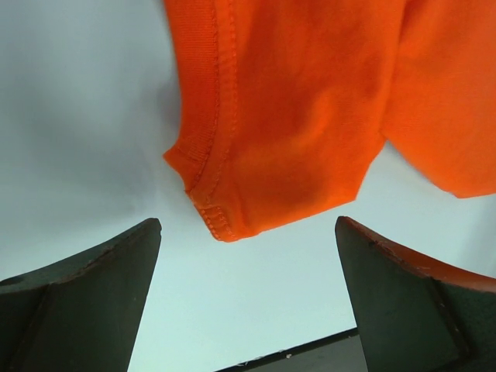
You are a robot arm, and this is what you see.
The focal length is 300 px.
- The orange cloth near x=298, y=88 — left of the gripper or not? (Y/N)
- N
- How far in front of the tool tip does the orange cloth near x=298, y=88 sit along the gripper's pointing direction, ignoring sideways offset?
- Looks like 4.7 centimeters.
